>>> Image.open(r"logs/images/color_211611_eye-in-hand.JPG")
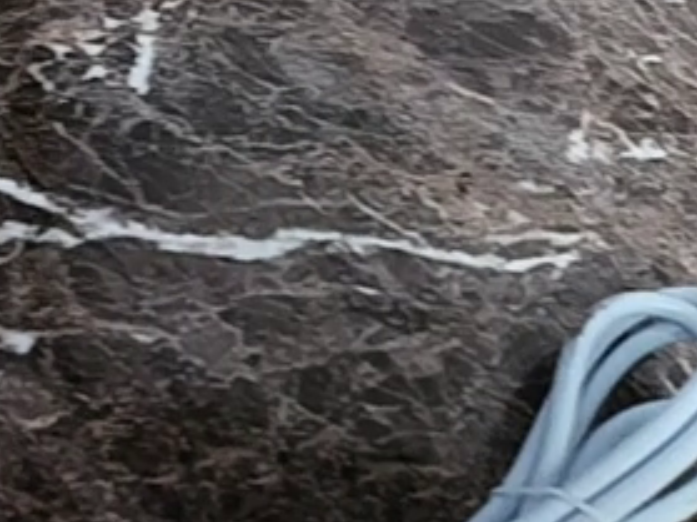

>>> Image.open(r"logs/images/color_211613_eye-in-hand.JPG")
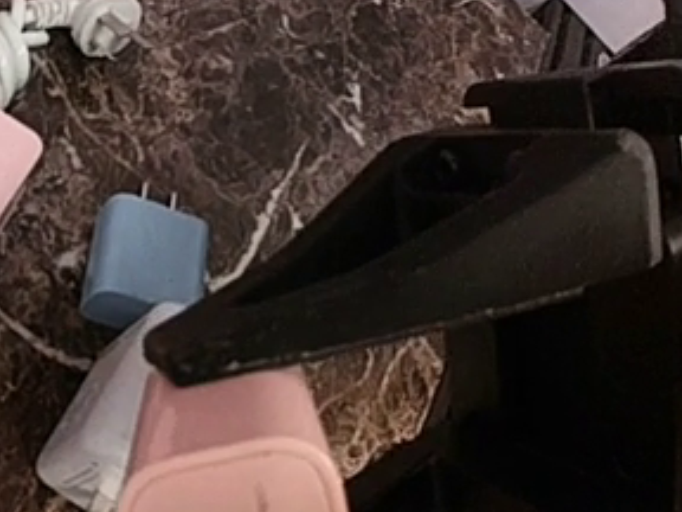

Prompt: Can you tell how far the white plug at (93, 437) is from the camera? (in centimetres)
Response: 21cm

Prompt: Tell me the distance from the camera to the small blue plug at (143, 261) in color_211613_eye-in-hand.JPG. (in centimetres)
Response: 28cm

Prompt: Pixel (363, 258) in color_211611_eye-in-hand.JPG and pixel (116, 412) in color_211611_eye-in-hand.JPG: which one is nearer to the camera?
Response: Pixel (116, 412) in color_211611_eye-in-hand.JPG

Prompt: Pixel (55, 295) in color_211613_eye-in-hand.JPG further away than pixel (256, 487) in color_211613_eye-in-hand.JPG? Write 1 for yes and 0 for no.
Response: 1

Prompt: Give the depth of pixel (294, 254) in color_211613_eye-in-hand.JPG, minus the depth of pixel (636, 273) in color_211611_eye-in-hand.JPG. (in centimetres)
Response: -13cm

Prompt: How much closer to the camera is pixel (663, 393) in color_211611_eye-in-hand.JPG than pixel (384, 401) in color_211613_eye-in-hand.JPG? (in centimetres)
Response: 12cm

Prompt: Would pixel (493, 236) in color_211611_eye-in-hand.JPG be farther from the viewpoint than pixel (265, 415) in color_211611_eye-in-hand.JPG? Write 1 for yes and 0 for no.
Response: 1

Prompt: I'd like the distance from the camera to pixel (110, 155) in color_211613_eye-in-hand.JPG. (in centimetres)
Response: 32cm

